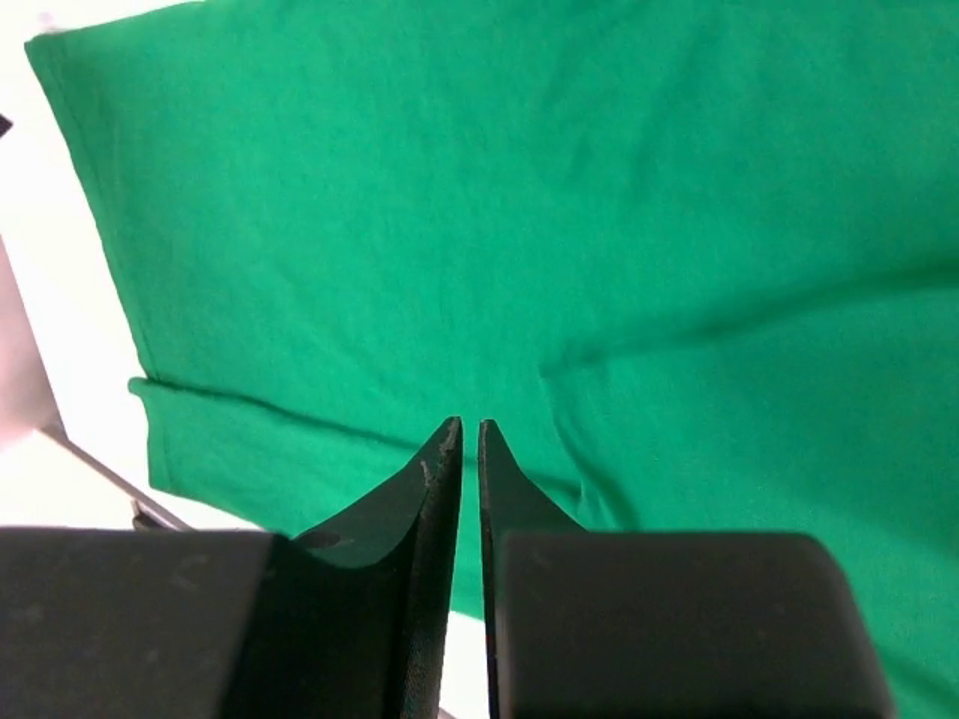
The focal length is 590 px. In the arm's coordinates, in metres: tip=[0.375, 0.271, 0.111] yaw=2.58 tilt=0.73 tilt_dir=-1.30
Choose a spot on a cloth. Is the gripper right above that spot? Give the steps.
Cloth: pixel (648, 235)
Going straight down, the gripper lands at: (619, 324)
Offset right in the image ~ 0.008 m
Offset up in the image ~ 0.034 m
Image right, in the arm's axes = (cos(yaw), sin(yaw)) = (cos(2.58), sin(2.58)) = (-0.846, 0.533)
Image up, in the arm's axes = (-sin(yaw), cos(yaw)) = (-0.533, -0.846)
Move = offset right * image right + offset up * image up = 0.008 * (-0.846, 0.533) + 0.034 * (-0.533, -0.846) = (-0.025, -0.025) m
New position = tip + move = (0.375, 0.271) + (-0.025, -0.025) = (0.350, 0.246) m
Distance to move = sqrt((-0.025)**2 + (-0.025)**2) = 0.035 m
Lined up (within 0.02 m)? 0.035 >= 0.02, so no
